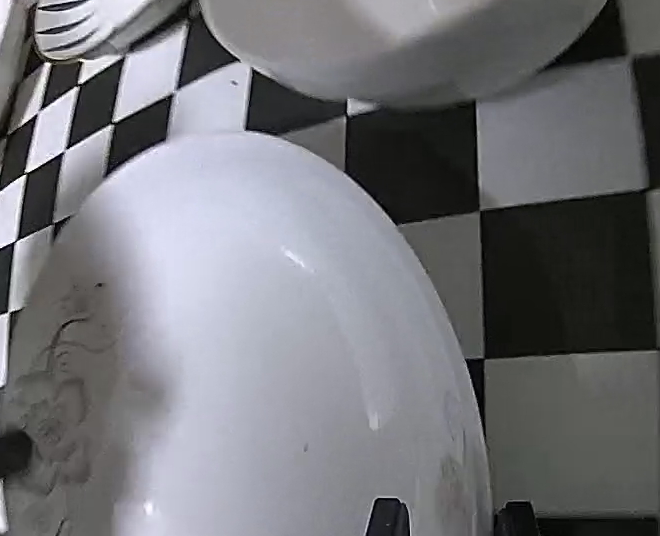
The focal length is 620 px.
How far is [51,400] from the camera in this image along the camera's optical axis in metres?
0.212

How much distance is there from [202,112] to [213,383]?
0.361 ft

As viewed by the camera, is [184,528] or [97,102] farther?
[97,102]

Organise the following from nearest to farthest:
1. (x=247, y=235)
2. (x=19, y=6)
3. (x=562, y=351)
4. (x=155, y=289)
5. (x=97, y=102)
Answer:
(x=562, y=351) → (x=247, y=235) → (x=155, y=289) → (x=97, y=102) → (x=19, y=6)

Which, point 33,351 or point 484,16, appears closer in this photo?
point 484,16

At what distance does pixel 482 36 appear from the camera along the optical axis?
0.113 m

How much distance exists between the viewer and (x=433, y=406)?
0.398ft

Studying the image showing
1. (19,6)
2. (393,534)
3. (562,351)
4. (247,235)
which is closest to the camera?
(393,534)

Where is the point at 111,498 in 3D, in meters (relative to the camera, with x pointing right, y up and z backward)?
(-0.080, -0.077, -0.196)

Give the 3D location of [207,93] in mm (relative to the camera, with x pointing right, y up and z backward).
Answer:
(-50, 69, -233)

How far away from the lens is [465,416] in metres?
0.114

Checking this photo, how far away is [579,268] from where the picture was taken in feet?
0.455

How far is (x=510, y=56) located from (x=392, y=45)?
3.0 cm

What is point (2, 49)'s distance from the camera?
1.058ft

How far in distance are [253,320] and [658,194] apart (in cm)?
11.2

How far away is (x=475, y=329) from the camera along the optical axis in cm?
15.1

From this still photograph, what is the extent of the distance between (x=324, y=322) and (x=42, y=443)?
0.133 meters

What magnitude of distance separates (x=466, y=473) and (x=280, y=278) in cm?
7.6

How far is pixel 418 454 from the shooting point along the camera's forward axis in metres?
0.123

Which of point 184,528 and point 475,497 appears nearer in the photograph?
point 475,497

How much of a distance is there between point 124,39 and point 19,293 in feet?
0.458

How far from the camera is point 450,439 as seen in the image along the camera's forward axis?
0.379 feet

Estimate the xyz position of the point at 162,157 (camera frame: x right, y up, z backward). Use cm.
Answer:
(-5.2, 3.5, -18.3)
